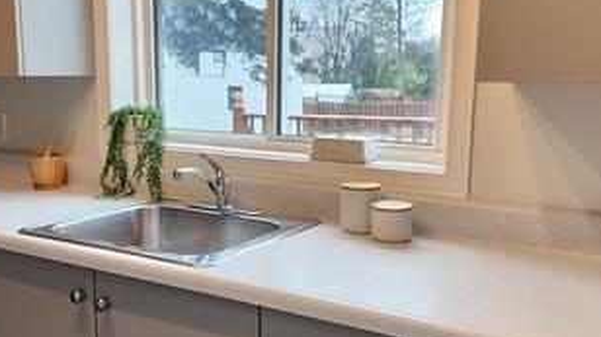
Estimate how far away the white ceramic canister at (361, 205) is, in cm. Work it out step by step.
Endpoints: (360, 182), (360, 235)
Real size ≈ 13.8 cm
Apparent size = 235 - 182 = 53 px
Focal length ≈ 630 px
Distance = focal length · real size / apparent size = 630 · 13.8 / 53 = 164.0 cm
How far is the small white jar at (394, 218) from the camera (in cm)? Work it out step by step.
Endpoints: (391, 199), (391, 243)
Real size ≈ 10.9 cm
Apparent size = 243 - 199 = 44 px
Distance = focal length · real size / apparent size = 630 · 10.9 / 44 = 156.1 cm
